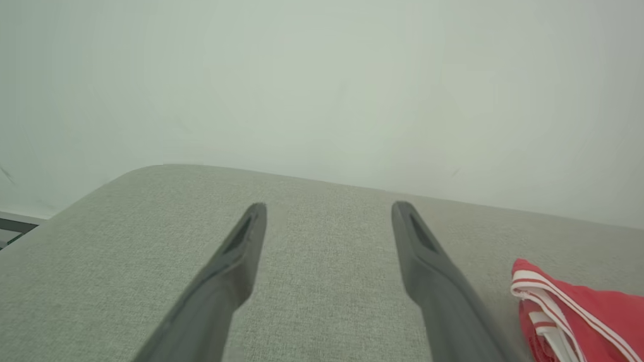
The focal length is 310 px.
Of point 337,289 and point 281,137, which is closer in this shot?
point 337,289

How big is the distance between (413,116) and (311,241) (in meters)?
0.401

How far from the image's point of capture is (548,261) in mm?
347

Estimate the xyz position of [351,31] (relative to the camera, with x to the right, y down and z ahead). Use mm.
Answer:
(55, -273, 576)

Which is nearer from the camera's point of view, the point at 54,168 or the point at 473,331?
the point at 473,331

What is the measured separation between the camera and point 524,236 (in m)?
0.402

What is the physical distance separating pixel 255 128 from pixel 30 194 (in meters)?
0.596

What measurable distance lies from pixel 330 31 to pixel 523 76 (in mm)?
374

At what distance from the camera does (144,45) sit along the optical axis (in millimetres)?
601

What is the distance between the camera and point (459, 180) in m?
0.662

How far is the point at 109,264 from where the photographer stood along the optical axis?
0.276 m

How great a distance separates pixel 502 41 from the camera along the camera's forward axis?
565 millimetres

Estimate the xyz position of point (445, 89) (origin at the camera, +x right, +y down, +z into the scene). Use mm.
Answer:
(240, -177, 600)

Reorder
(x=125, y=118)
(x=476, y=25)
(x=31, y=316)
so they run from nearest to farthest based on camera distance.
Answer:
(x=31, y=316)
(x=476, y=25)
(x=125, y=118)

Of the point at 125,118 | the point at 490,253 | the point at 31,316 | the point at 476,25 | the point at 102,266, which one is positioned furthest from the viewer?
the point at 125,118

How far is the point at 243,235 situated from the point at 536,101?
69.4 centimetres

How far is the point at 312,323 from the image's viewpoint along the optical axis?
0.771 ft

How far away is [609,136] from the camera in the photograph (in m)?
0.610

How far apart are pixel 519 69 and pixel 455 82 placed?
118 mm

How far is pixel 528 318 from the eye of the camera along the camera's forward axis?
9.43 inches

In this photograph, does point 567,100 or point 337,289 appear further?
point 567,100

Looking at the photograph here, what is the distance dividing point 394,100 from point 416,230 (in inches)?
22.08

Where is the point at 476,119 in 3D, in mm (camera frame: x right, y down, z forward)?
(311, -123, 616)
